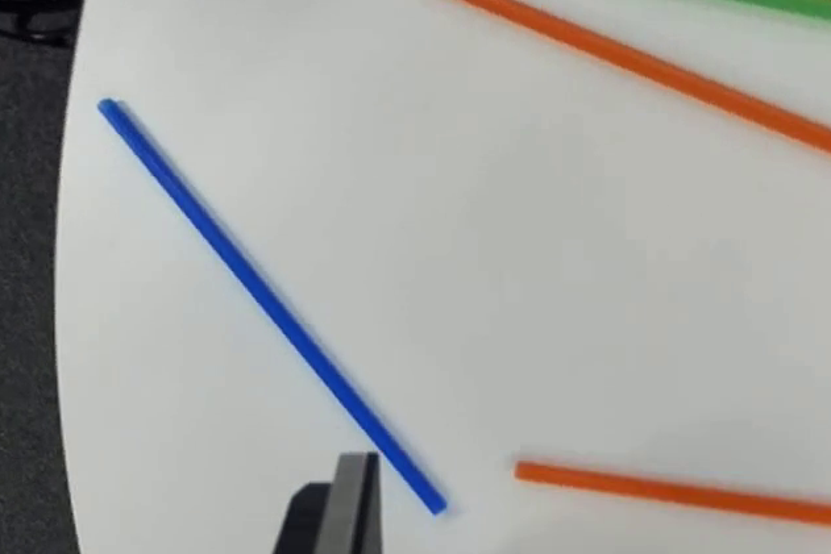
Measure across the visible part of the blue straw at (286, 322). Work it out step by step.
Physical span ≈ 24.9 cm
Endpoints: (104, 100), (441, 511)
Apparent span = √((441 − 104)² + (511 − 100)²) = 531 px
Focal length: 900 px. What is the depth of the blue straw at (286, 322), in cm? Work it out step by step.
Depth = focal length × physical span ÷ apparent span = 900 × 24.9 ÷ 531 = 42.2 cm
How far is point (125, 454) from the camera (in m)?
0.468
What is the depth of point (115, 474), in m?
0.473
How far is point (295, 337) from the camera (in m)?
0.416
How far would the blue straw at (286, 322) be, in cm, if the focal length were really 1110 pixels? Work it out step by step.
Depth = focal length × physical span ÷ apparent span = 1110 × 24.9 ÷ 531 = 52.1 cm
